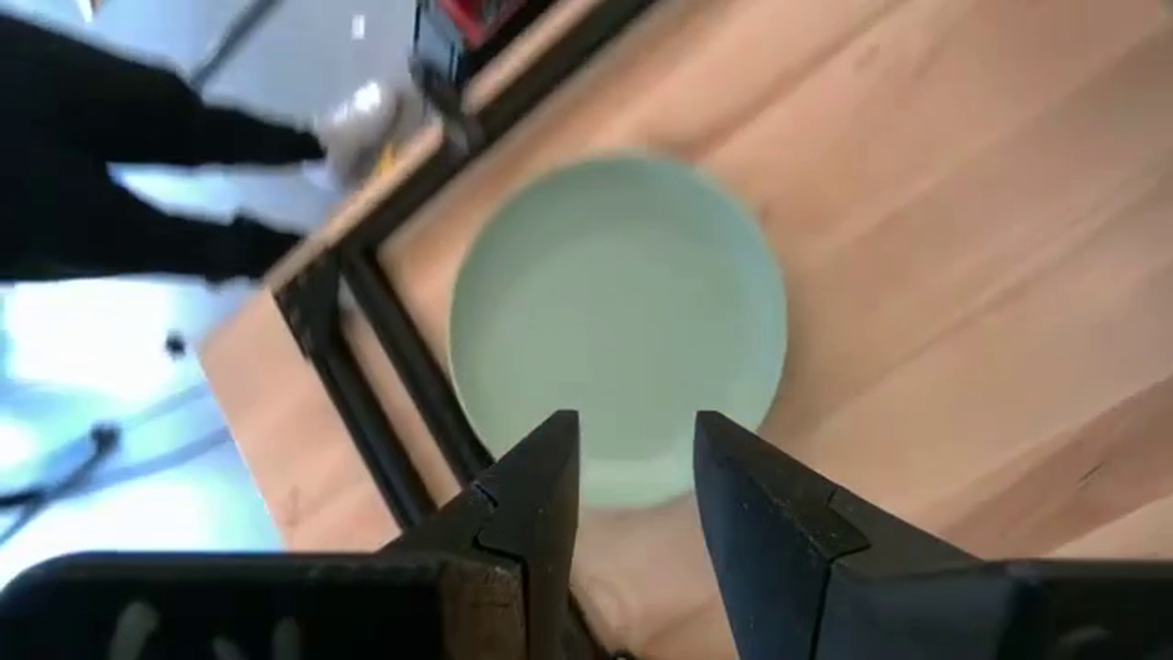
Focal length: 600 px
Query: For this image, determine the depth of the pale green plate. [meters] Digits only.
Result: 0.365
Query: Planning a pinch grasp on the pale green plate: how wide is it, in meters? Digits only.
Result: 0.198
